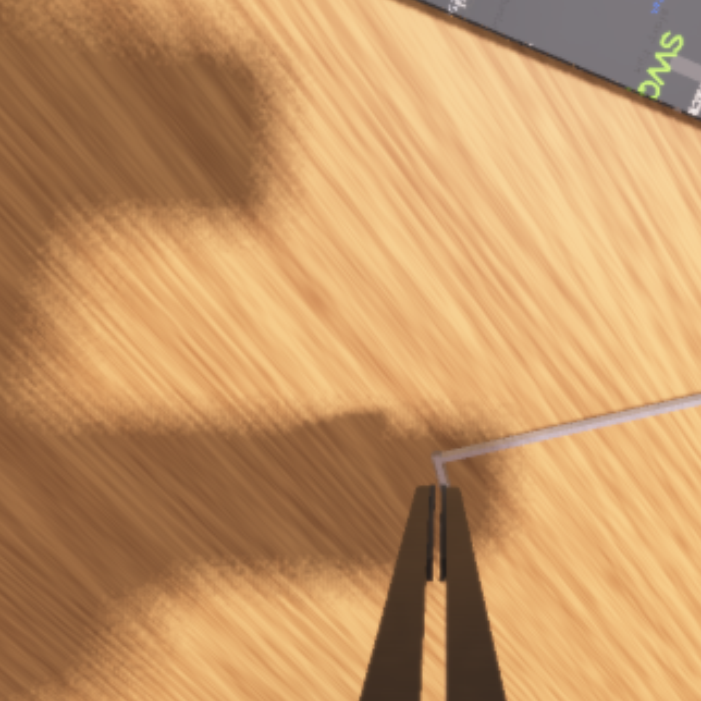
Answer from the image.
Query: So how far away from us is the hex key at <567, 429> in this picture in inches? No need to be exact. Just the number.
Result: 7
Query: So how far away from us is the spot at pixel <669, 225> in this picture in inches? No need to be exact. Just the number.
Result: 6
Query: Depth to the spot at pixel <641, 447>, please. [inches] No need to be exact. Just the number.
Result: 7
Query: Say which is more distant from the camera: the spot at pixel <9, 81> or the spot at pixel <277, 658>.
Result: spot at pixel <277, 658>
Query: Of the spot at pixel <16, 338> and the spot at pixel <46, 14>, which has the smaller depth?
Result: spot at pixel <46, 14>
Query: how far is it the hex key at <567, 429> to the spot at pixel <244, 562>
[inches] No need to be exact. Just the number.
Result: 4
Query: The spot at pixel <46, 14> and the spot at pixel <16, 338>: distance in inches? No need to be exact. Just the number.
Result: 3
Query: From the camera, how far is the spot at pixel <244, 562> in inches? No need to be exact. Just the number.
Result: 8
